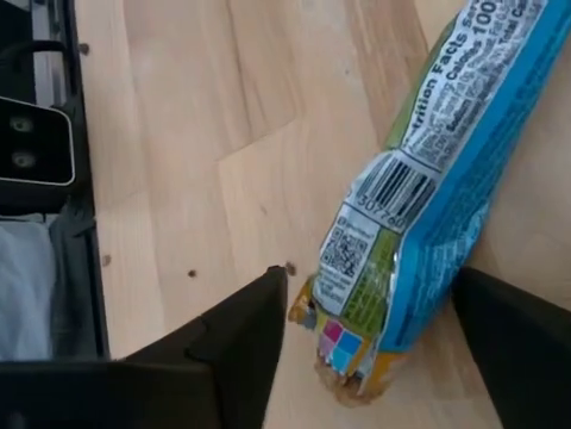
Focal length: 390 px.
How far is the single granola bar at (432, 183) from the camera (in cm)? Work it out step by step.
Real size ≈ 3.0 cm
Endpoints: (378, 154), (487, 213)
Apparent size = √((487 − 378)² + (213 − 154)²) = 124 px
Depth = focal length × real size ÷ apparent size = 390 × 3.0 ÷ 124 = 9.4 cm
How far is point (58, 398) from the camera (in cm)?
3.6
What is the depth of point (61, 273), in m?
0.195
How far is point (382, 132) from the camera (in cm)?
11.4
